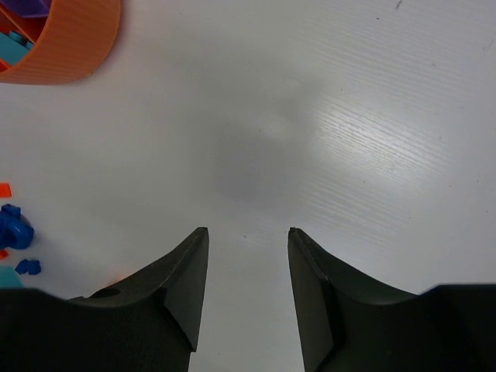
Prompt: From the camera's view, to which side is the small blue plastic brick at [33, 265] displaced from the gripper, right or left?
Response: left

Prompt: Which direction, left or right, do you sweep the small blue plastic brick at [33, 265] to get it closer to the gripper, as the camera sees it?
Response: right

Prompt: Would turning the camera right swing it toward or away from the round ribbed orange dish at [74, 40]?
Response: away from

